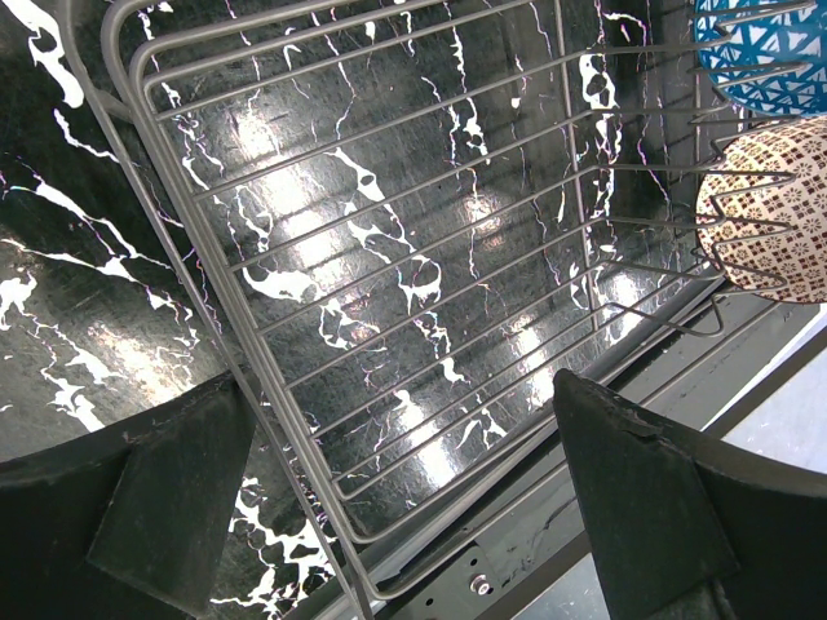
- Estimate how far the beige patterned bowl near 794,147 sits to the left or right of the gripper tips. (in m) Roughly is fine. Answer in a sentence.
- Seen from the wrist camera, the beige patterned bowl near 794,147 is offset from the fingertips by 0.25 m right.
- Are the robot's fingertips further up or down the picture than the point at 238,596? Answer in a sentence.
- The robot's fingertips are further up in the picture.
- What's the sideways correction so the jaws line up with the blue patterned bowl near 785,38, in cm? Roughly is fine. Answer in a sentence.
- In the left-right direction, the blue patterned bowl near 785,38 is displaced from the claw by 20 cm right.
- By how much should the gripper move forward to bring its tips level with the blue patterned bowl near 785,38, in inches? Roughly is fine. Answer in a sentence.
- Projected onto the approach axis, the distance from the fingertips to the blue patterned bowl near 785,38 comes to 8 in.
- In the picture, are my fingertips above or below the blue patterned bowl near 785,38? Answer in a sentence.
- In the picture, the fingertips are below the blue patterned bowl near 785,38.
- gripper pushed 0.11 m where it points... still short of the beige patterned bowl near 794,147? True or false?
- True.
